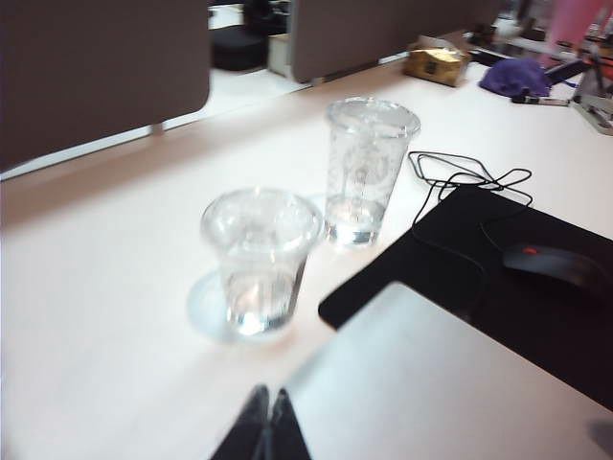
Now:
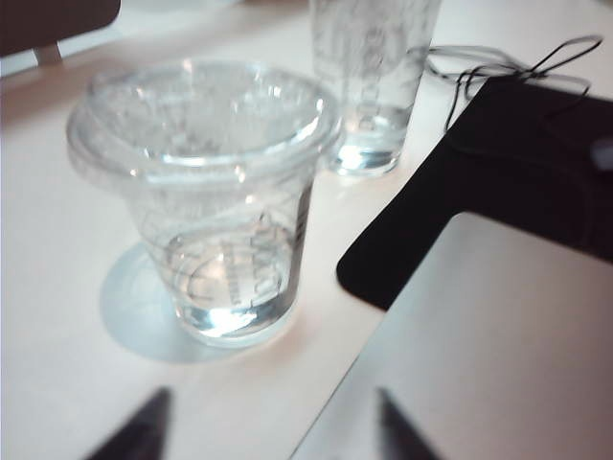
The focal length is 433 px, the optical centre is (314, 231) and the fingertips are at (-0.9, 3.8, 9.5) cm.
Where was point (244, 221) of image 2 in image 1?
[270, 272]
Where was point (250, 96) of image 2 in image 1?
[283, 213]
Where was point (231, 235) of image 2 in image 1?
[263, 278]
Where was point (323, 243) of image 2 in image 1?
[315, 289]
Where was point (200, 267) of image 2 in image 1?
[244, 292]
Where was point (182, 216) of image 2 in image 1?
[241, 266]
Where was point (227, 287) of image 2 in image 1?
[257, 306]
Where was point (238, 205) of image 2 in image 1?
[269, 268]
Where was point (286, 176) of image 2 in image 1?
[293, 257]
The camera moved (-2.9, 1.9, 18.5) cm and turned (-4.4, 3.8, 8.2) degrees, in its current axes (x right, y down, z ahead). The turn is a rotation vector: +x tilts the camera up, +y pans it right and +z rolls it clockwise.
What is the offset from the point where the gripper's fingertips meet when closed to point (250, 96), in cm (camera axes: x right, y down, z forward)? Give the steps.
Same point in image 1: (283, 213)
Lens distortion: small
Corrected for the turn = (283, 213) rotated by (4.4, -3.8, -8.2) degrees = (249, 186)
Disparity in y = 186 - 96 = 90 px
Pixels from centre = 186 - 231 = -45 px
Depth = (focal length * move down - pixels from centre * move ahead) / disparity = (433 * 1.9 - (-45) * 18.5) / 90 = (822.7 - (-832.5)) / 90 = 1655.2 / 90 = 18.4 cm
Right of the camera = (x - centre x) * depth / focal length = (250 - 314) * 18.4 / 433 = -2.7 cm
Down from the camera = (y - centre y) * depth / focal length = (96 - 231) * 18.4 / 433 = -5.7 cm
Offset = (right, down, depth) - fingertips = (-2.7, -5.7, 18.4) - (-0.9, 3.8, 9.5) = (-1.8, -9.5, 8.9) cm
Between the fingers? no
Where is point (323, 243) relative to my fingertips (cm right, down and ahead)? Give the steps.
Same point in image 1: (315, 289)
Lens distortion: small
Corrected for the turn = (315, 289) rotated by (4.4, -3.8, -8.2) degrees = (292, 257)
Disparity in x = 292 - 323 = -31 px
Pixels from centre = 292 - 314 = -22 px
Depth = (focal length * move right - pixels from centre * move ahead) / disparity = (433 * (-2.9) - (-22) * 18.5) / (-31) = (-1255.7 - (-407)) / (-31) = -848.7 / (-31) = 27.4 cm
Right of the camera = (x - centre x) * depth / focal length = (323 - 314) * 27.4 / 433 = 0.6 cm
Down from the camera = (y - centre y) * depth / focal length = (243 - 231) * 27.4 / 433 = 0.8 cm
Offset = (right, down, depth) - fingertips = (0.6, 0.8, 27.4) - (-0.9, 3.8, 9.5) = (1.5, -3.0, 17.9) cm
Between the fingers? no
